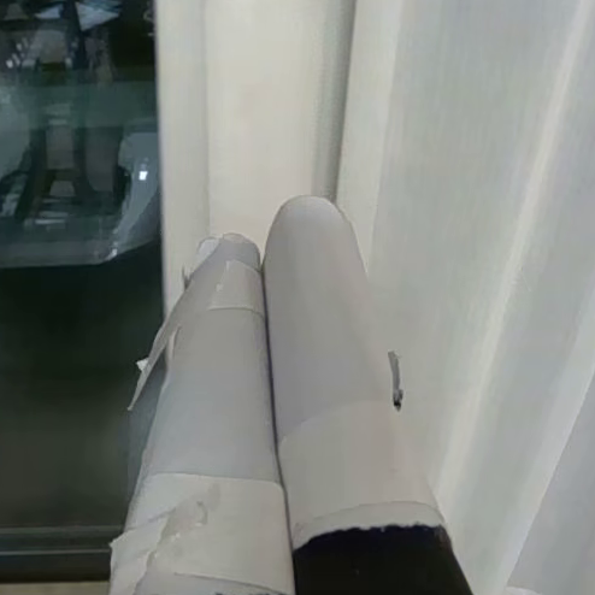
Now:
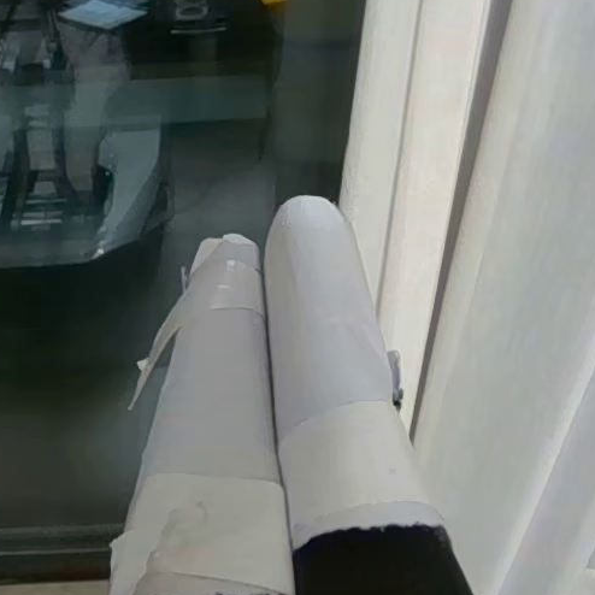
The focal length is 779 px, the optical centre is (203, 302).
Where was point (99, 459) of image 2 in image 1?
[47, 468]
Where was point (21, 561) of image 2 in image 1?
out of view
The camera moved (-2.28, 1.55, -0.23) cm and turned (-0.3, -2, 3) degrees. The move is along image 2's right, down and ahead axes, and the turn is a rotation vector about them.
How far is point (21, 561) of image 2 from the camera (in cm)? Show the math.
In image 1: out of view, so can't triangulate
Depth by eye: about 123.6 cm
